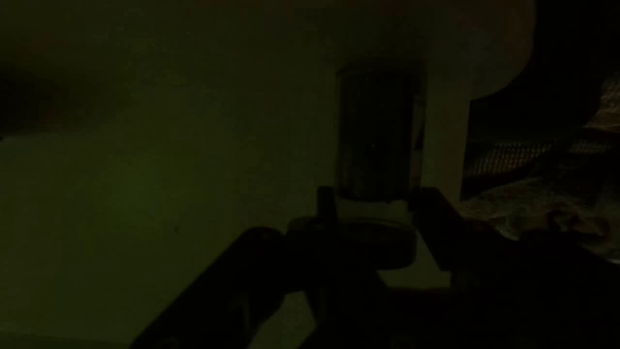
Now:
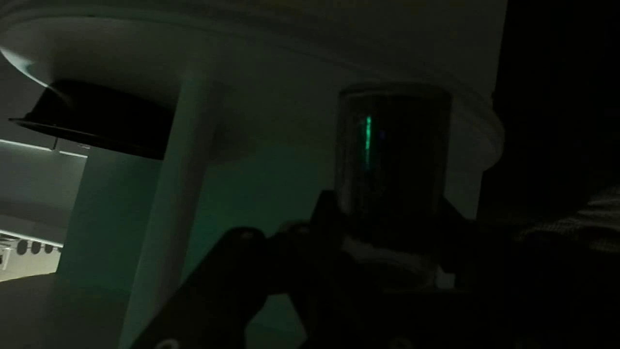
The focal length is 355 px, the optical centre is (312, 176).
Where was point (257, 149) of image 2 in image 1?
[128, 102]
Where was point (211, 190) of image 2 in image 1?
[71, 174]
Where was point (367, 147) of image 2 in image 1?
moved
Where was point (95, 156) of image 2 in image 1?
out of view
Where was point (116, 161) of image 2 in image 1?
out of view
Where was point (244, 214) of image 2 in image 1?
[131, 204]
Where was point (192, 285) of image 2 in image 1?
on the gripper
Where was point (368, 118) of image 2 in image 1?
moved
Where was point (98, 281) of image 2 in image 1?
out of view
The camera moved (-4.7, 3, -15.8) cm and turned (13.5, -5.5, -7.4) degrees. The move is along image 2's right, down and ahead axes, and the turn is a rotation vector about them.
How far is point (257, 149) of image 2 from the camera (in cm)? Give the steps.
In image 1: (128, 102)
Lens distortion: small
Without the rotation = (128, 102) rotated by (-13.5, 5.5, 7.4) degrees = (178, 169)
Parallax in x = 178 − 257 = -79 px
Pixels from centre = 178 − 312 = -134 px
Depth = (focal length × move right − pixels from centre × move ahead) / parallax = (355 × (-4.7) − (-134) × (-15.8)) / (-79) = (-1668.5 − 2117.2) / (-79) = -3785.7 / (-79) = 47.9 cm
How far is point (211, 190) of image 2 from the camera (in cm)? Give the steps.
In image 1: (71, 174)
Lens distortion: small
Without the rotation = (71, 174) rotated by (-13.5, 5.5, 7.4) degrees = (111, 228)
Parallax in x = 111 − 211 = -100 px
Pixels from centre = 111 − 312 = -201 px
Depth = (focal length × move right − pixels from centre × move ahead) / parallax = (355 × (-4.7) − (-201) × (-15.8)) / (-100) = (-1668.5 − 3175.8) / (-100) = -4844.3 / (-100) = 48.4 cm
